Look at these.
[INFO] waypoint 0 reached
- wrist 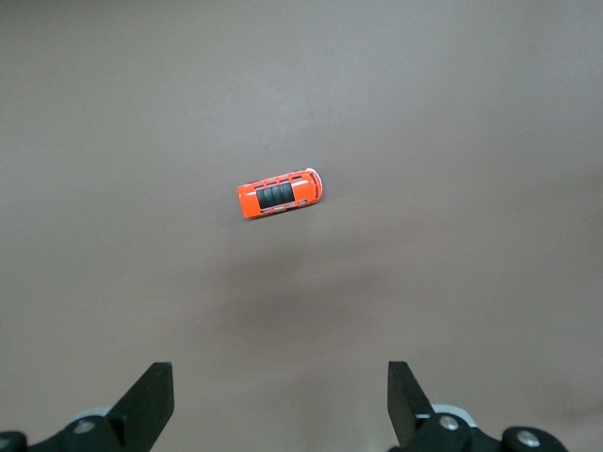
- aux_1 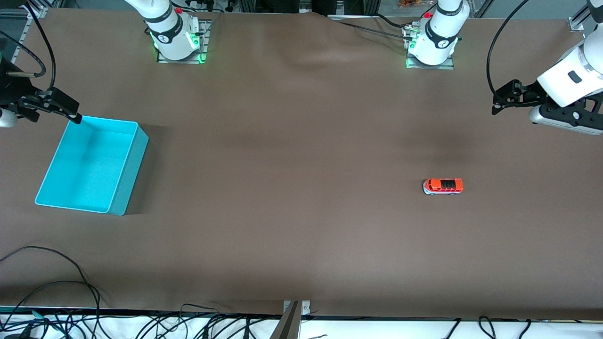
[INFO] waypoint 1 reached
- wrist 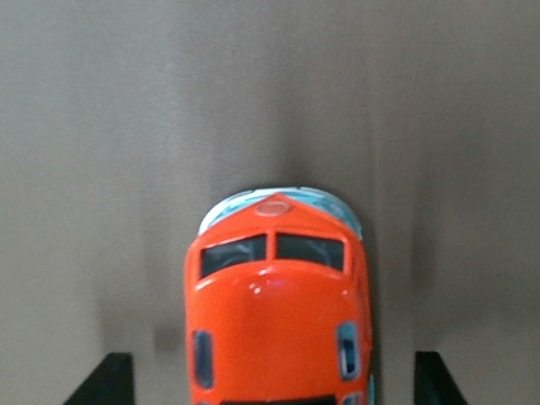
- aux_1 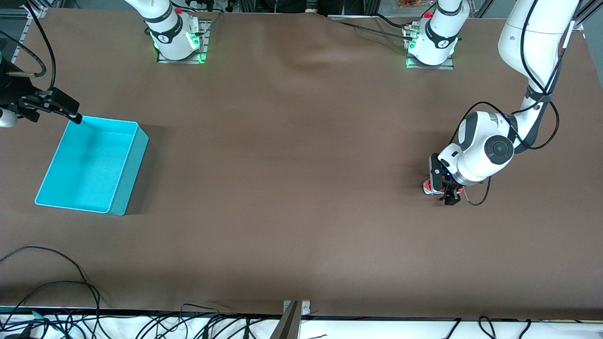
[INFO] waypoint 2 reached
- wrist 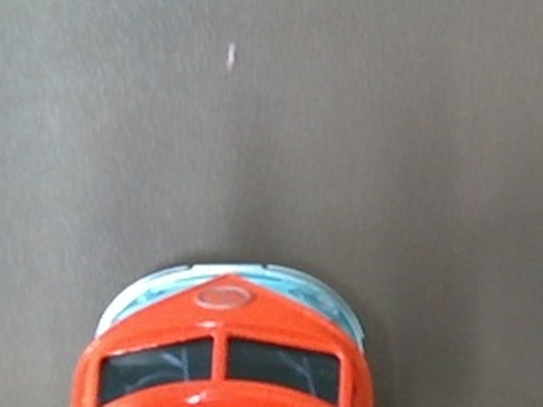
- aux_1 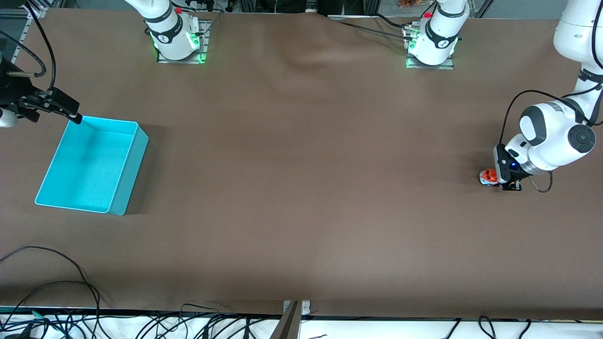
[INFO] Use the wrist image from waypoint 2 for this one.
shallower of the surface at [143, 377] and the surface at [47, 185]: The surface at [143, 377]
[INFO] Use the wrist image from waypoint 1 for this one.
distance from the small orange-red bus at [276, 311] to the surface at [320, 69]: 7.9 cm
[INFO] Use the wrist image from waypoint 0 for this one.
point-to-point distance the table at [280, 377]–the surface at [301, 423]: 9.4 cm
